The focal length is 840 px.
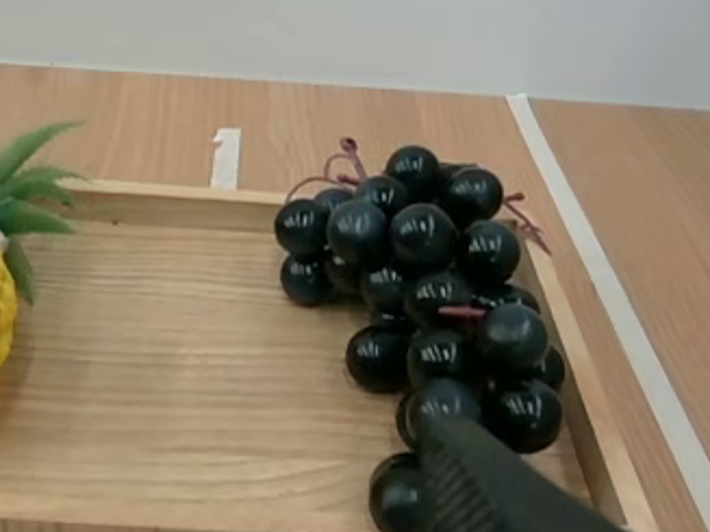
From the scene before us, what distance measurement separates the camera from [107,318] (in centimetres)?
29.9

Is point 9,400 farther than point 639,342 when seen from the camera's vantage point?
No

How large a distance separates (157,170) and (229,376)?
14.6 cm

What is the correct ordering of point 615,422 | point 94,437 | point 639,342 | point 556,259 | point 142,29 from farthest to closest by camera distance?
point 142,29
point 556,259
point 639,342
point 615,422
point 94,437

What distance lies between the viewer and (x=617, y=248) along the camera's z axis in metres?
0.390

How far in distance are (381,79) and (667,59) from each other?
0.165 metres

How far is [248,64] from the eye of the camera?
18.57 inches

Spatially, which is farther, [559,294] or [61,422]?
[559,294]

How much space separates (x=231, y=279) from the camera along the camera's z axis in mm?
325

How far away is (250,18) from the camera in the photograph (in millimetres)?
455

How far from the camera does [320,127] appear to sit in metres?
0.444

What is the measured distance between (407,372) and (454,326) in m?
0.029

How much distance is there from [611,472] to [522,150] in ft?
0.740

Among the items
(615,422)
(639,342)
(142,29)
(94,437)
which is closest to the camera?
(94,437)

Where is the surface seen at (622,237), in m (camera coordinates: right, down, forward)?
(0.122, -0.013, 0.397)

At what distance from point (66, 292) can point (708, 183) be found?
0.326 m

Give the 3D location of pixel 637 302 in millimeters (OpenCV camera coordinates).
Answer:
(116, 15, 360)

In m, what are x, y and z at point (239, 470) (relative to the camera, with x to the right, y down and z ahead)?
(-0.035, 0.062, 0.257)

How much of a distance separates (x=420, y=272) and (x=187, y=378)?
0.280 feet

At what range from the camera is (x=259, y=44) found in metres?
0.465

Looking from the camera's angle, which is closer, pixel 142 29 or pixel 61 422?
pixel 61 422

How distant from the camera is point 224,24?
456 millimetres

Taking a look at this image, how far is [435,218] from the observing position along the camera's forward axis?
27.1 centimetres
